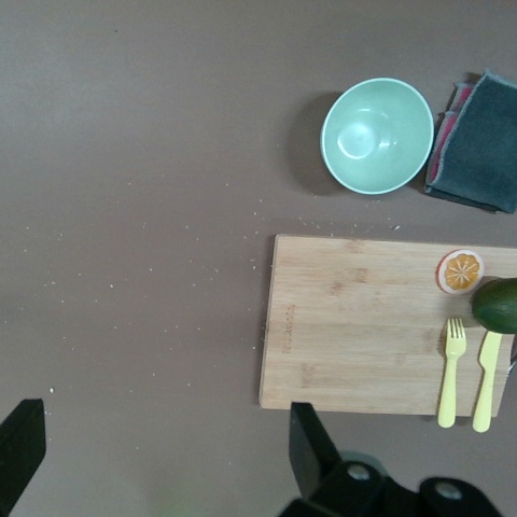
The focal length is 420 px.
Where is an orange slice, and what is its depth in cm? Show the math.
Location: (460, 268)
Edges: (437, 271), (483, 271)
Span in the image = 483 - 437 = 46 px
Real span ≈ 5.7 cm
Distance from the camera = focal length × real span / span in the image = 420 × 5.7 / 46 = 52.0 cm
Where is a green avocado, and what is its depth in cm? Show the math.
Location: (505, 304)
Edges: (506, 279), (506, 333)
Span in the image = 333 - 279 = 54 px
Real span ≈ 6.3 cm
Distance from the camera = focal length × real span / span in the image = 420 × 6.3 / 54 = 49.0 cm
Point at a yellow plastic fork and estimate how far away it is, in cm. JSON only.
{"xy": [456, 344], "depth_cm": 52.7}
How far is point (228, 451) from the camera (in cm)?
59.3
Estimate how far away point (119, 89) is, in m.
0.48
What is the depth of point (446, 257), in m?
0.51
